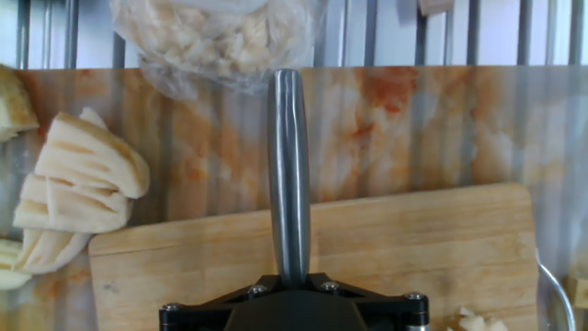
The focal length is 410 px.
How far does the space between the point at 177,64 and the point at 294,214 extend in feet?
0.64

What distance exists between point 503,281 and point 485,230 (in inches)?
1.62

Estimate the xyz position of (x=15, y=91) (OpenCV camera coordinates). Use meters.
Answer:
(-0.221, -0.062, 0.324)

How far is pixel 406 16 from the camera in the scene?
33.1 centimetres

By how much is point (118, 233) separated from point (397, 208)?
0.21m

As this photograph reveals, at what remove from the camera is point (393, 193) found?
1.095 ft

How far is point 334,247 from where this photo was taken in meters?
0.32

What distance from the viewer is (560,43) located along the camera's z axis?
328 mm

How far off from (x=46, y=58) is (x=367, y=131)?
0.27 metres

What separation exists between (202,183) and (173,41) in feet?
0.36

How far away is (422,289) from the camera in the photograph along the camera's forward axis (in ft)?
1.04

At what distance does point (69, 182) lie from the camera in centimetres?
29.4

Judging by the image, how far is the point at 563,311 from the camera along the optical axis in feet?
1.08

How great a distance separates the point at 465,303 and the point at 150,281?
24.1cm

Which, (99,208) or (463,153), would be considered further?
(463,153)

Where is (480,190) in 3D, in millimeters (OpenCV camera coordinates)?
(138, 14, 314)

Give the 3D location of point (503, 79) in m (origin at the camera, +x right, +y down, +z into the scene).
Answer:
(0.163, -0.073, 0.329)

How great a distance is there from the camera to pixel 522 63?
0.33 m

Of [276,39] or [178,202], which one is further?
[178,202]

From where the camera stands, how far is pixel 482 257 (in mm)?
314

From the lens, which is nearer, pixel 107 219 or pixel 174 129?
pixel 107 219
